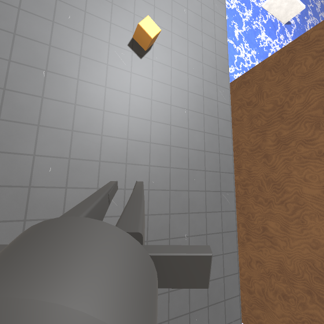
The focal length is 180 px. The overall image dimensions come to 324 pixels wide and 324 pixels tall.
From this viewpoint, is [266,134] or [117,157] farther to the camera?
[266,134]

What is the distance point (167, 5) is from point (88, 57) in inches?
7.81

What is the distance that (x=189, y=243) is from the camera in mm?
275

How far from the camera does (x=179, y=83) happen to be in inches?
12.22

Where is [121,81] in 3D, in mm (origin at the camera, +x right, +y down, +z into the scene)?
(-59, -118, 260)

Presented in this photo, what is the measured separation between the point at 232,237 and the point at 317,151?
15.02 inches

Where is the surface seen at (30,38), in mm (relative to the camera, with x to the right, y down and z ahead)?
(-159, -149, 213)

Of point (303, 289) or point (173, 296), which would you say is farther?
point (303, 289)

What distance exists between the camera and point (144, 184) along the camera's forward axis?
254 millimetres

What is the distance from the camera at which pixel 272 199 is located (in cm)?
58.0

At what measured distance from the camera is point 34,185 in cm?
19.5

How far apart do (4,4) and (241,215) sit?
0.783m

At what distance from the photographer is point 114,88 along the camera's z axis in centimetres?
25.3

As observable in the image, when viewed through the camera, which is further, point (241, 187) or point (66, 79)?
point (241, 187)

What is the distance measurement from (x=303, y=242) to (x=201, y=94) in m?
0.504

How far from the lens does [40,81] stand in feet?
0.694

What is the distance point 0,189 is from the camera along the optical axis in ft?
0.595
